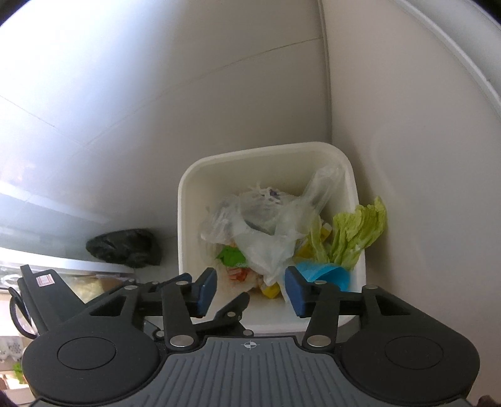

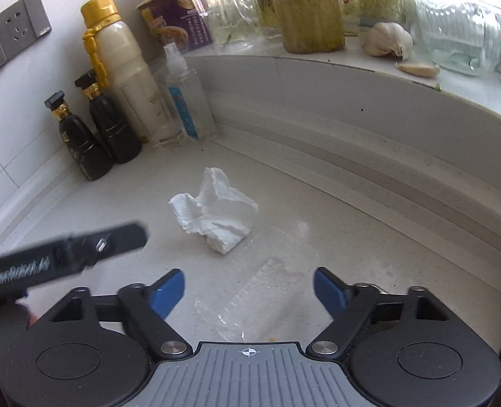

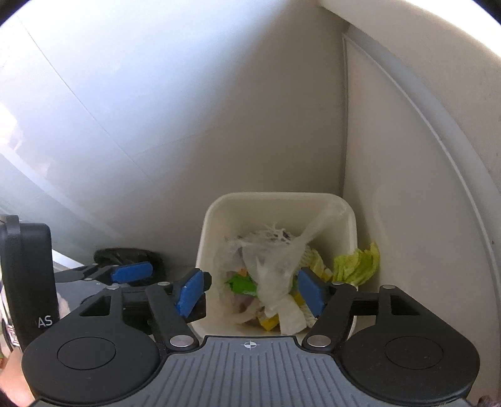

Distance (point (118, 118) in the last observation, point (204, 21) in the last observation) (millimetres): 165
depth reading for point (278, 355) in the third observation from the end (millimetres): 50
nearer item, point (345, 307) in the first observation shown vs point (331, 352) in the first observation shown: point (331, 352) in the first observation shown
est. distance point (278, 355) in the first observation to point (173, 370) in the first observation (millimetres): 26
